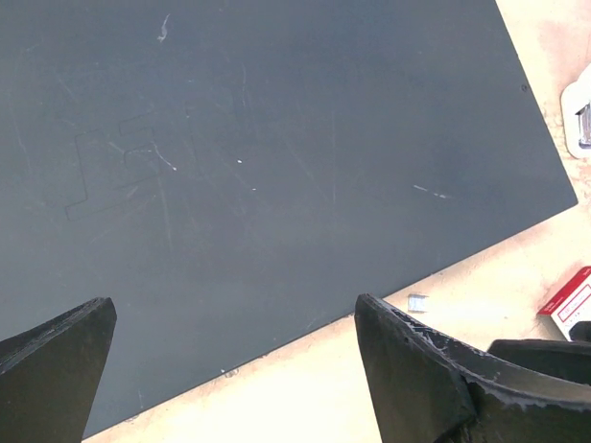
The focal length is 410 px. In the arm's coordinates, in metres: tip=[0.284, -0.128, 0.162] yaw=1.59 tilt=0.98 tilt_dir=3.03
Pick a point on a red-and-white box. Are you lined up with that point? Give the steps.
Red-and-white box: pixel (587, 301)
Spot straight below the gripper: (206, 298)
Offset right in the picture ≈ 0.324 m
Offset up in the picture ≈ -0.002 m
Picture right, in the arm's axes = (cos(yaw), sin(yaw)) = (cos(1.59), sin(1.59)) = (-0.019, 1.000)
Picture up, in the arm's axes = (-sin(yaw), cos(yaw)) = (-1.000, -0.019)
Move = offset right × picture right + offset up × picture up = 0.324 × (-0.019, 1.000) + (-0.002) × (-1.000, -0.019) = (-0.004, 0.324) m
New position = tip + move = (0.284, -0.128) + (-0.004, 0.324) = (0.280, 0.196) m
Distance to move = √((-0.004)² + 0.324²) = 0.324 m
Lined up (within 0.02 m)? 0.324 ≥ 0.02, so no
